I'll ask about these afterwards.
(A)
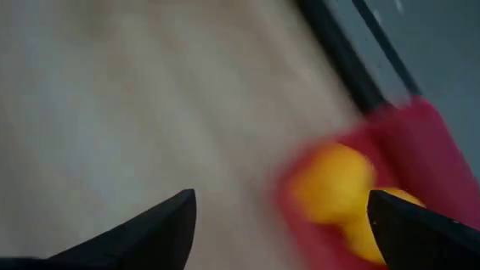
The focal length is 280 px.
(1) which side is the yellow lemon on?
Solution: Right.
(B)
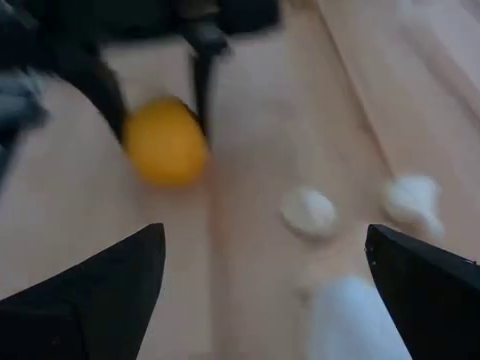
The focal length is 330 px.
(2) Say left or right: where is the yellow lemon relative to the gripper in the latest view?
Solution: Left.
